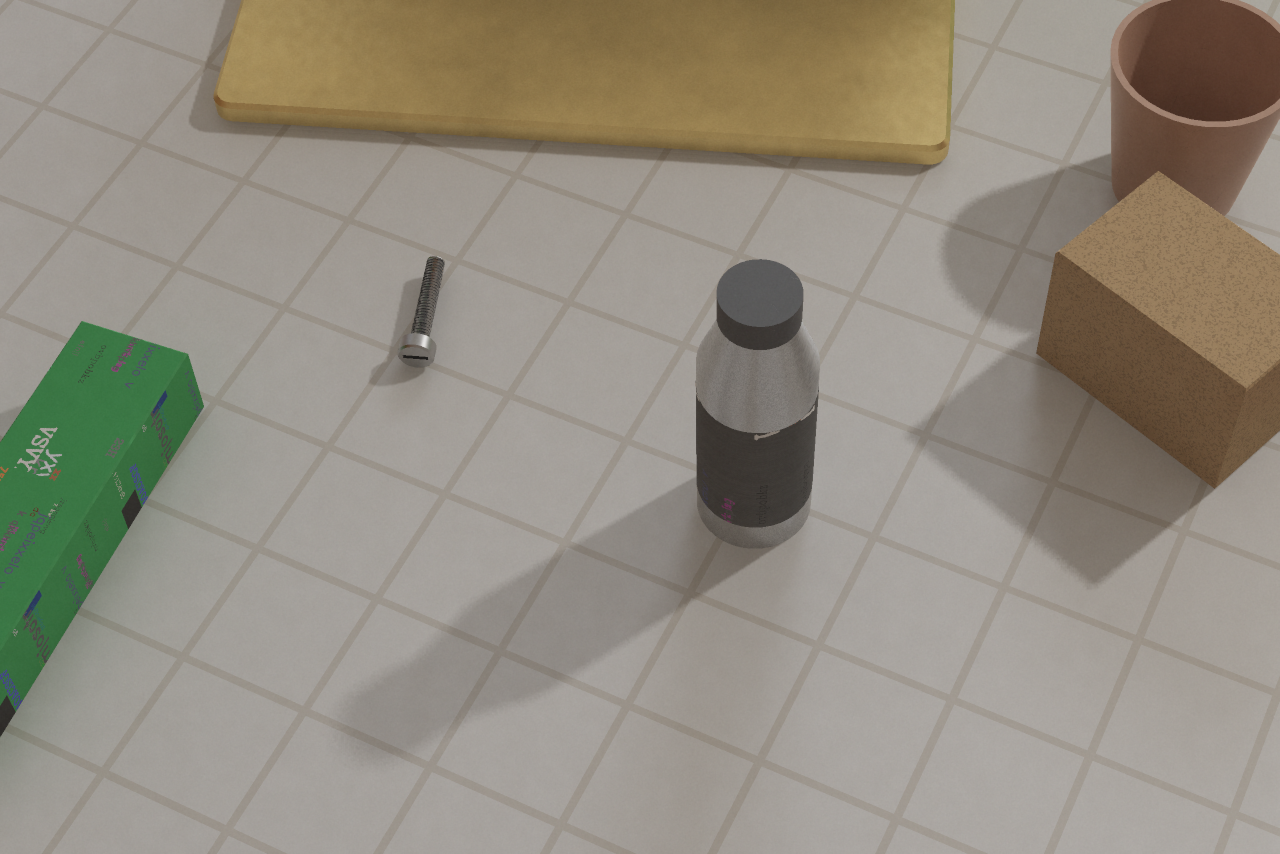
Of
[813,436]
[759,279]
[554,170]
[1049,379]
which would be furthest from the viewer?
[554,170]

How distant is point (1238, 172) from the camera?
3.037 feet

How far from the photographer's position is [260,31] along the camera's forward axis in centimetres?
102.4

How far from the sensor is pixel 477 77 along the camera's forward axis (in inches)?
39.51

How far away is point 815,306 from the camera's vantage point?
93.9cm

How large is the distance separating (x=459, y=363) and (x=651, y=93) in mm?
160

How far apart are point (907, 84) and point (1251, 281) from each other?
202 mm

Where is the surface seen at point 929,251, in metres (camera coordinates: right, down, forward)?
(0.122, -0.074, 0.955)

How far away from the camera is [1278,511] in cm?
87.4

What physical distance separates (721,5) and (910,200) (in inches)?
5.30

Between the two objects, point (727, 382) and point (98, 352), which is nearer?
point (727, 382)

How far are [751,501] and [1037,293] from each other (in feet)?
0.58

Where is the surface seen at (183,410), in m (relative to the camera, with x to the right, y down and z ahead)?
(-0.181, -0.007, 0.898)

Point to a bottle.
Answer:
[756, 408]

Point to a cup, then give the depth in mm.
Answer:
(1194,82), 961 mm

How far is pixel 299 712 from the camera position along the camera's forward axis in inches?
32.81

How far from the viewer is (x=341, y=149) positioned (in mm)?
997

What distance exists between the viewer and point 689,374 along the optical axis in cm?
92.0

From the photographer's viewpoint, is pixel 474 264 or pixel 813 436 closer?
pixel 813 436
